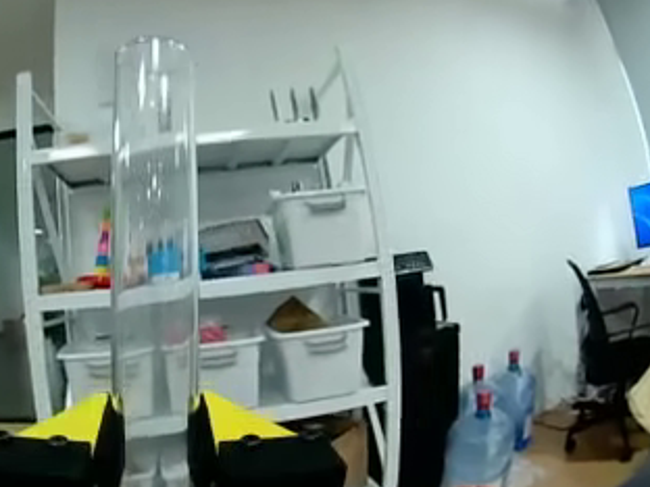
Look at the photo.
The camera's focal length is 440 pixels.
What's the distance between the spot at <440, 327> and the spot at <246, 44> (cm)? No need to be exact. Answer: 145 cm.
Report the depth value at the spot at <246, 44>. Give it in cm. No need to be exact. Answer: 184 cm.
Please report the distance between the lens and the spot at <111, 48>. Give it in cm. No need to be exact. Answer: 166 cm.
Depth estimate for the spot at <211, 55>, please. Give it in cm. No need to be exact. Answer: 179 cm.
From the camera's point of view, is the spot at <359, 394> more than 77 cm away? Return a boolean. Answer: True
